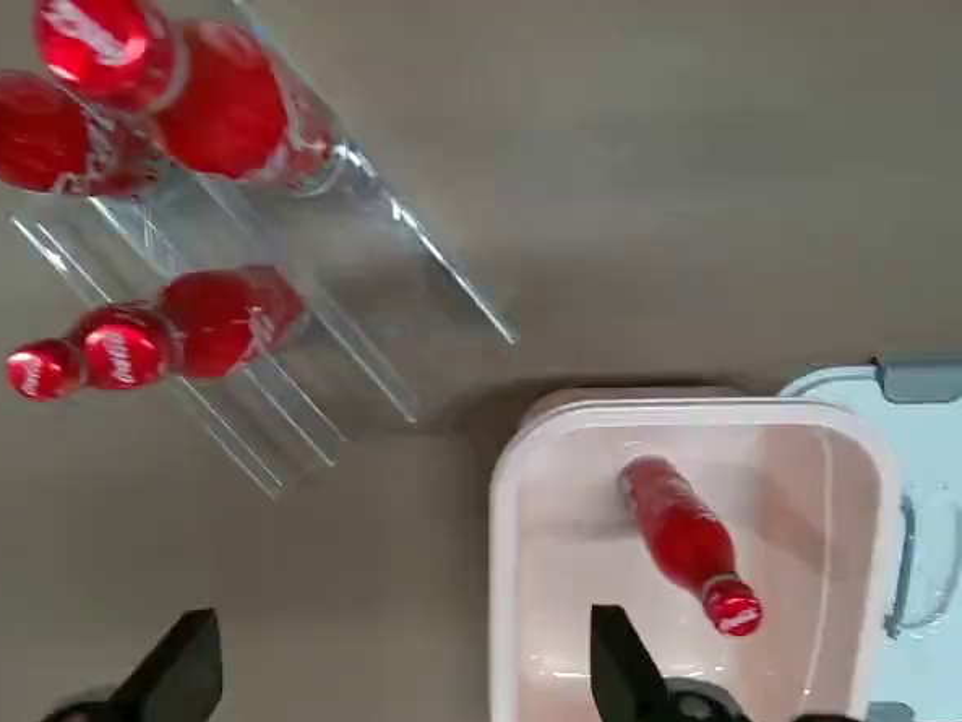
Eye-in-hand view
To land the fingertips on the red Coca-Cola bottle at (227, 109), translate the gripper 60 mm to the left, 138 mm up and 58 mm forward.
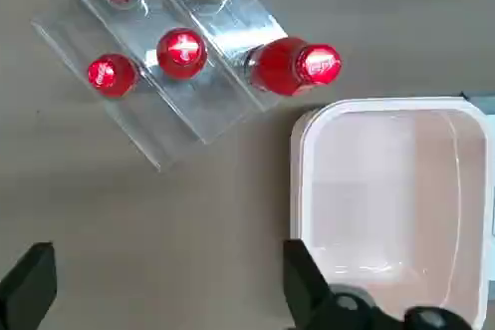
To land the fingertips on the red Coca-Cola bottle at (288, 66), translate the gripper 78 mm to the right, 70 mm up and 139 mm forward.
